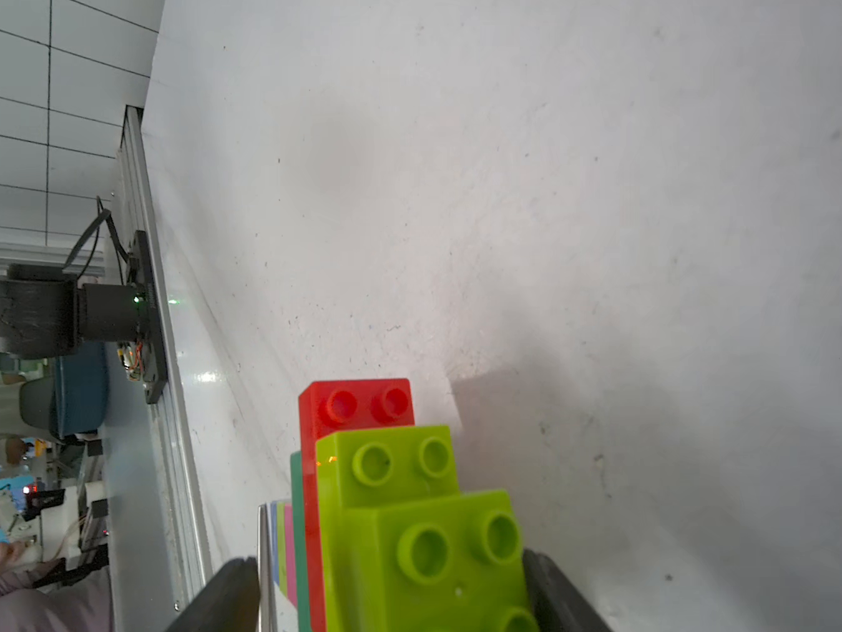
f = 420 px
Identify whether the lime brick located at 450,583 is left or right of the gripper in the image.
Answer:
Right
